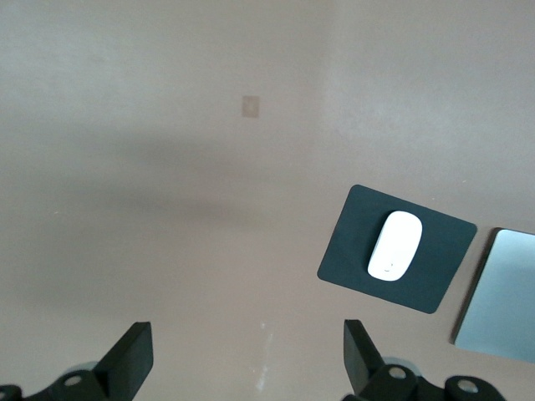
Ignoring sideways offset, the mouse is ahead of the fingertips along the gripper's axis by 0.31 m.
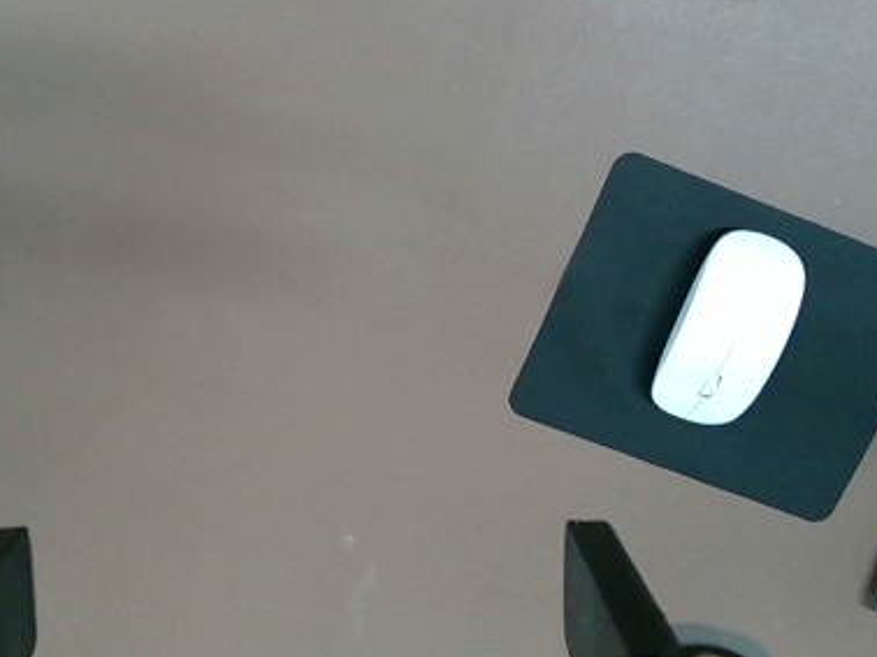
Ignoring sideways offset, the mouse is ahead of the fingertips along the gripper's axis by 0.31 m.
